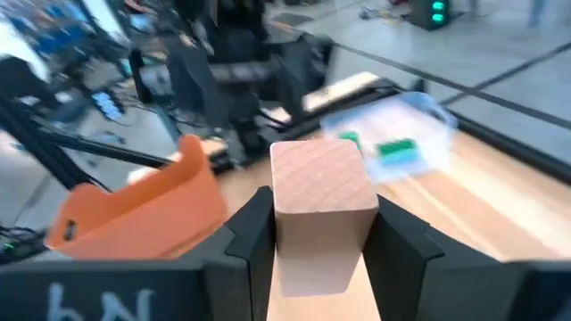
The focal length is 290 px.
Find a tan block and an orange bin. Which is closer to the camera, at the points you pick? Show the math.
Tan block: pixel (326, 201), depth: about 8.2 cm
Orange bin: pixel (145, 222), depth: about 43.8 cm
Comparison: 8.2 < 43.8
Closer to the camera: tan block
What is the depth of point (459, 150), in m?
0.500
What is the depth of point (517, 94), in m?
1.876
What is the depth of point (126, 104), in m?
1.739
